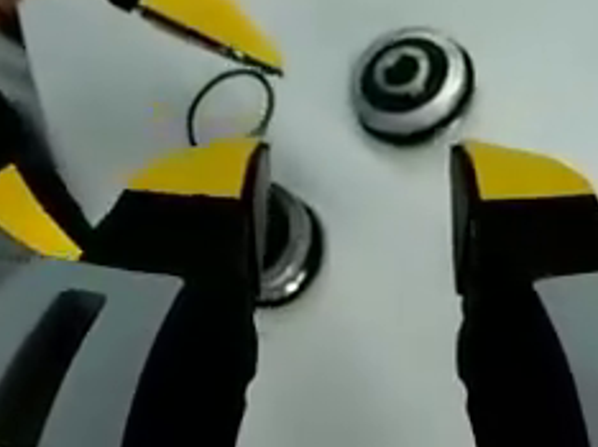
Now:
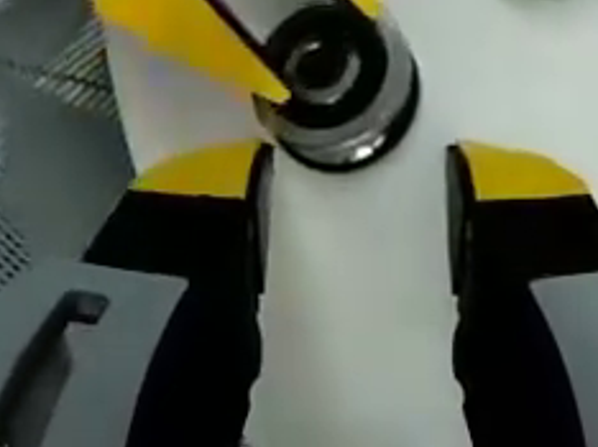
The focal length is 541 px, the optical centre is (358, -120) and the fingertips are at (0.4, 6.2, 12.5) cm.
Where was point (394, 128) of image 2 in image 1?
[303, 268]
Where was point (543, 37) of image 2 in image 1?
[416, 184]
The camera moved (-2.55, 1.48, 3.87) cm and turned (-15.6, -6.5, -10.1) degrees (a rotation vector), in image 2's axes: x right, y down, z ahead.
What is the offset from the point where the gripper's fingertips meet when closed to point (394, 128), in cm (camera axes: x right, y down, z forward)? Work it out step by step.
Match in image 1: (303, 268)
Lens distortion: too large to triangulate
Estimated depth ≈ 11.9 cm
Right of the camera ≈ 0.9 cm
Down from the camera ≈ 5.9 cm
From the fingertips = (right, down, depth) - fingertips = (0.9, 5.9, 11.9) - (0.4, 6.2, 12.5) = (0.5, -0.3, -0.6) cm
Between the fingers? yes
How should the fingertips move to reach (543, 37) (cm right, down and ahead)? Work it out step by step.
Match in image 1: (416, 184)
Lens distortion: too large to triangulate
Estimated depth ≈ 13.4 cm
Right of the camera ≈ 4.9 cm
Down from the camera ≈ 4.2 cm
From the fingertips = (right, down, depth) - fingertips = (4.9, 4.2, 13.4) - (0.4, 6.2, 12.5) = (4.5, -2.0, 0.9) cm
Between the fingers? no
